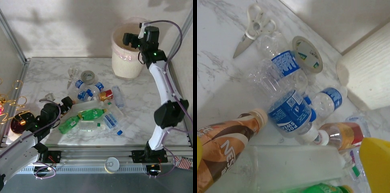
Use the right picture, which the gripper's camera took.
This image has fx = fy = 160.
Gripper pointing at the brown-labelled bottle at (223, 149) with under 40mm of offset from its axis?
[a] Yes
[b] No
[b]
how far ahead along the gripper direction is the brown-labelled bottle at (223, 149)
[a] 83mm
[b] 44mm
[b]
